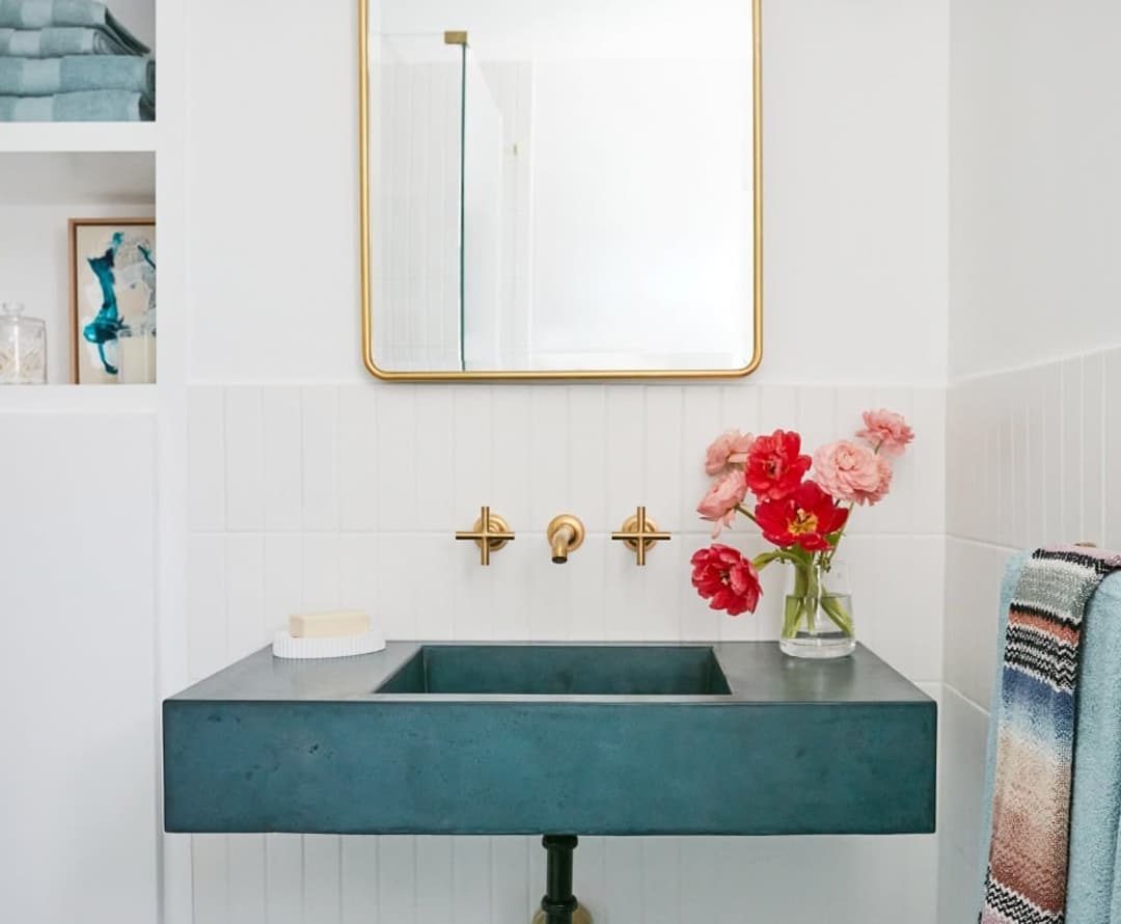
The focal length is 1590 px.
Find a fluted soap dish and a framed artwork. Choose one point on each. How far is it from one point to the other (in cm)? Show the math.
Fluted soap dish: at (326, 645), depth ≈ 195.8 cm
Framed artwork: at (112, 299), depth ≈ 216.8 cm
Difference in the image plane ≈ 55.0 cm
Depth difference = 216.8 - 195.8 = 21.0 cm
Distance = √(difference in the image plane² + depth difference²) = √(55.0² + 21.0²) = 58.9 cm
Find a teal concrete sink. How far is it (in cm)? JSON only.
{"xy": [550, 742], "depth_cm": 170.8}
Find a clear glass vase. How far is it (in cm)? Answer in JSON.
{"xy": [818, 613], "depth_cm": 194.3}
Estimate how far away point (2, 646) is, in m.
2.047
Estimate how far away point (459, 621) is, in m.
2.092
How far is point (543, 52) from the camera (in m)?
2.073
